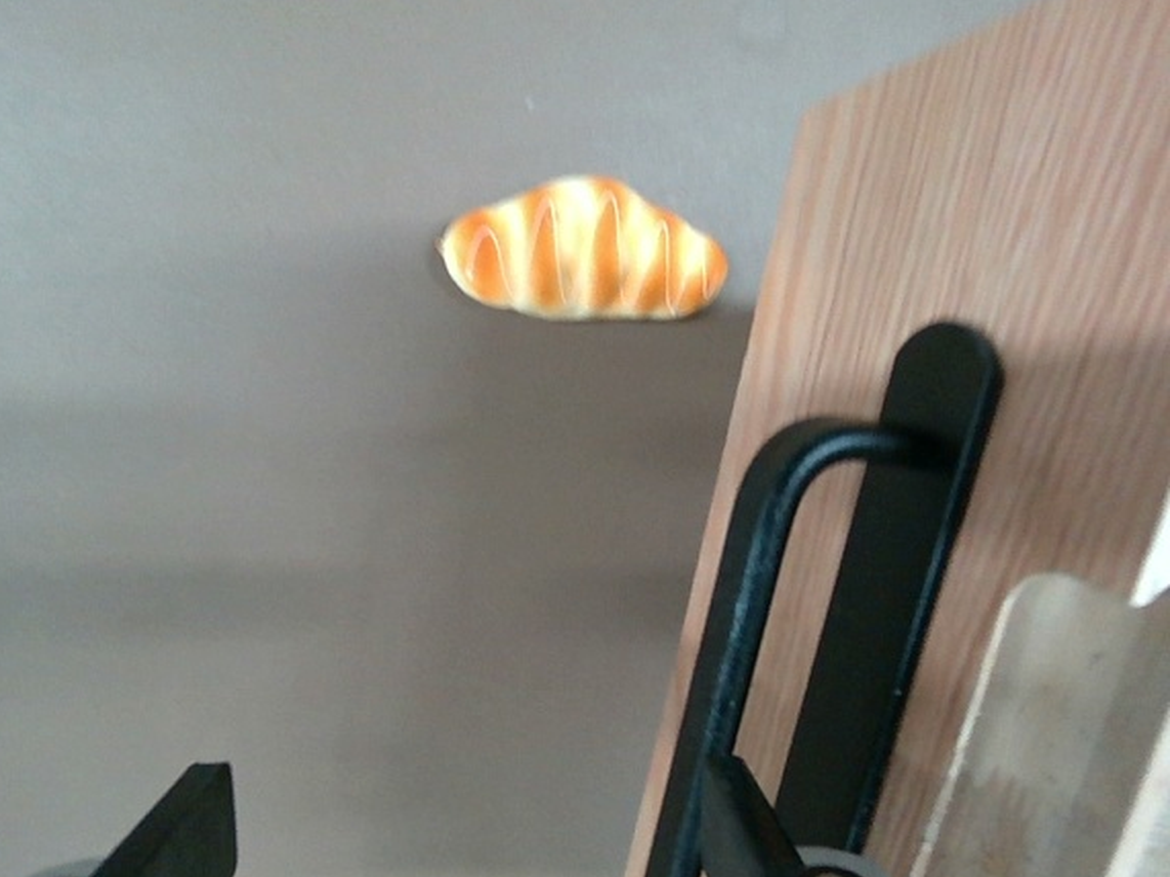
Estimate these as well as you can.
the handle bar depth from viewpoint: 14.7 cm
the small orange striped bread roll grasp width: 6.3 cm
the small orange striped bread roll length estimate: 13.1 cm
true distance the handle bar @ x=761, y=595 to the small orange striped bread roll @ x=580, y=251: 23.8 cm
